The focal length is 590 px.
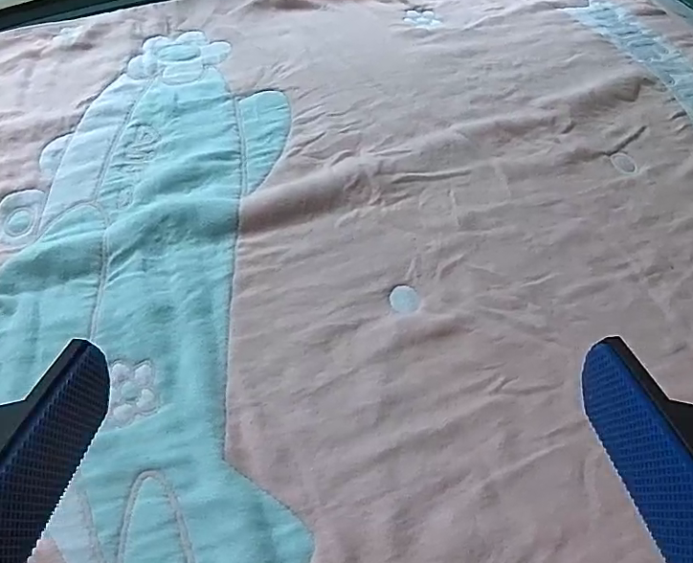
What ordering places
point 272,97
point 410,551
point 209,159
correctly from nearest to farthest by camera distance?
point 410,551 → point 209,159 → point 272,97

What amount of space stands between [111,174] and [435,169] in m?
0.245

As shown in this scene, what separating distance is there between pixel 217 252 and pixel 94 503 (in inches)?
6.98

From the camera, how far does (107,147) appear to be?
43.4 cm

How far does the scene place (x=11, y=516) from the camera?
0.241 feet

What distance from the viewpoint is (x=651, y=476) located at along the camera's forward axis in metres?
0.086

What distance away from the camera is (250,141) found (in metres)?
0.445

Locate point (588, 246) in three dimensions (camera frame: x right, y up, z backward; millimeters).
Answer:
(167, 20, -385)

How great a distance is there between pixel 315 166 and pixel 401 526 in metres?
0.263

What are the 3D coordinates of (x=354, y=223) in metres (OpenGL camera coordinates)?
(0.005, 0.039, -0.394)

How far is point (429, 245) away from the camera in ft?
1.260

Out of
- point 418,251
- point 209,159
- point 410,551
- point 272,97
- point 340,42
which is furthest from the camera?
point 340,42

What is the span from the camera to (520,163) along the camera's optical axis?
43.5cm

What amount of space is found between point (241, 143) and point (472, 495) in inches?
12.08

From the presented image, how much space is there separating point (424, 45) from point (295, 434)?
40.5 centimetres

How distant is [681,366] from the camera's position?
1.063ft

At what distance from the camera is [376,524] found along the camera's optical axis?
272 millimetres

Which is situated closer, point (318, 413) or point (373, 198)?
point (318, 413)

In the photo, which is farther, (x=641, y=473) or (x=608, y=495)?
(x=608, y=495)

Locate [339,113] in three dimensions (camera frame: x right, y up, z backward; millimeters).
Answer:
(-6, 137, -468)

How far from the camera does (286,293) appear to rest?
357mm

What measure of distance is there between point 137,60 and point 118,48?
3.6cm

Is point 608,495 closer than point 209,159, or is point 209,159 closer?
point 608,495
